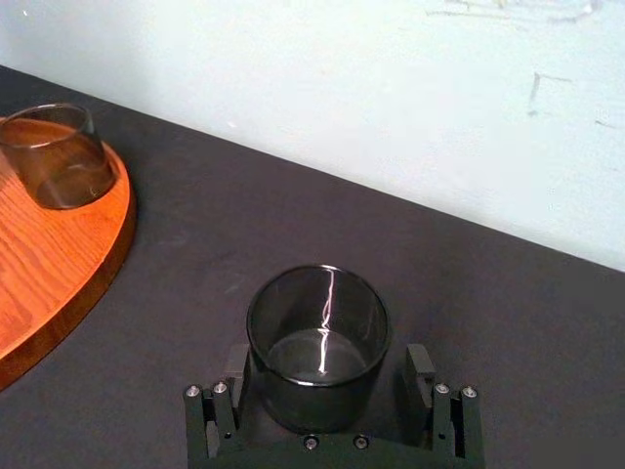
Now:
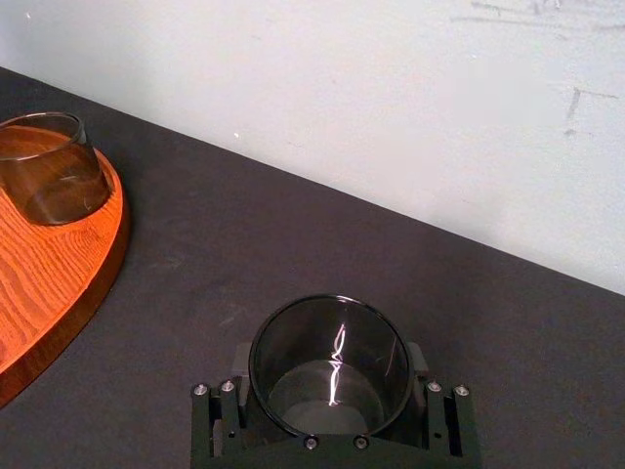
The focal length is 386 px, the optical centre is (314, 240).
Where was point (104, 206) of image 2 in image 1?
[111, 191]
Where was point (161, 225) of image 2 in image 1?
[166, 207]
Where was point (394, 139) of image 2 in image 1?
[378, 124]
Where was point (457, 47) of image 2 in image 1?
[432, 38]
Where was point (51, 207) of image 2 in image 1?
[62, 193]
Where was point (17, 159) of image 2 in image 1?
[30, 147]
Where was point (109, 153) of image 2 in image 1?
[111, 144]
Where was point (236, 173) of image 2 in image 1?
[233, 160]
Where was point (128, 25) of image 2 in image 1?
[126, 22]
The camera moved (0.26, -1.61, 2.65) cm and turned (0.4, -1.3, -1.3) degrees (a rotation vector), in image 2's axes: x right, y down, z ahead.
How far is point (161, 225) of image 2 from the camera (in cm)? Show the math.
Same point in image 1: (166, 207)
Lens distortion: small
Without the rotation = (166, 207) rotated by (-0.4, 1.3, 1.3) degrees = (177, 207)
Parallax in y = 207 - 225 = -18 px
Pixels from centre = 207 - 240 = -33 px
Depth = (focal length * move down - pixels from centre * move ahead) / parallax = (386 * (-1.61) - (-33) * 2.65) / (-18) = (-621.46 - (-87.45)) / (-18) = -534.01 / (-18) = 29.7 cm
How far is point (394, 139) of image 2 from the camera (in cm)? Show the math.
Same point in image 1: (378, 124)
Lens distortion: small
Without the rotation = (378, 124) rotated by (-0.4, 1.3, 1.3) degrees = (389, 128)
Parallax in y = 128 - 139 = -11 px
Pixels from centre = 128 - 240 = -112 px
Depth = (focal length * move down - pixels from centre * move ahead) / parallax = (386 * (-1.61) - (-112) * 2.65) / (-11) = (-621.46 - (-296.8)) / (-11) = -324.66 / (-11) = 29.5 cm
